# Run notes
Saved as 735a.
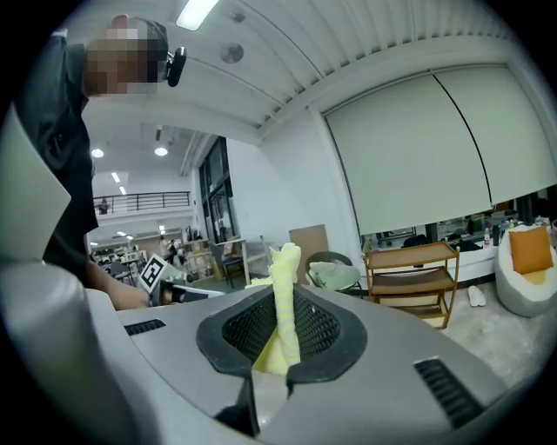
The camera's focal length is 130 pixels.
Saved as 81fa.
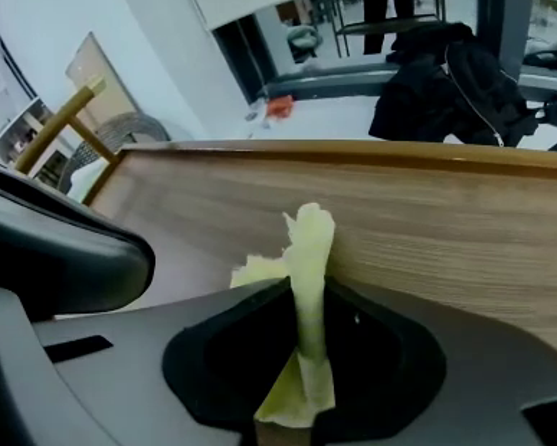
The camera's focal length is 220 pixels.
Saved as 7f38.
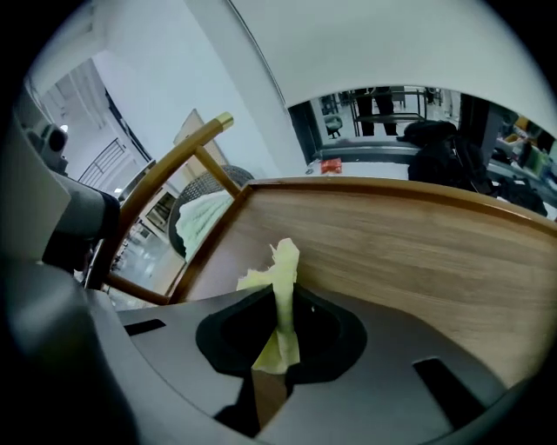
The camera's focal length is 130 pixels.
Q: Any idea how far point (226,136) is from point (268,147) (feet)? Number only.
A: 0.8
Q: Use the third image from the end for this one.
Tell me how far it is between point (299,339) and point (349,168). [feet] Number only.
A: 6.0
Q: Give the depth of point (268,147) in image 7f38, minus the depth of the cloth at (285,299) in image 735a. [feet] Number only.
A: 1.4
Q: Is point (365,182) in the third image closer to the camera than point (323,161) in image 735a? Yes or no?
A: Yes.
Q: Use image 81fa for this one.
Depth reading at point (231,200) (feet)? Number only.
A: 0.6
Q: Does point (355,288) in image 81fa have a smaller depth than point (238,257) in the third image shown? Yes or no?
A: Yes.
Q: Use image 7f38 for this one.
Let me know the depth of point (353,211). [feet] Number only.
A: 0.4
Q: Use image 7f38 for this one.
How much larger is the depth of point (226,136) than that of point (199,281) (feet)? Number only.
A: 1.3
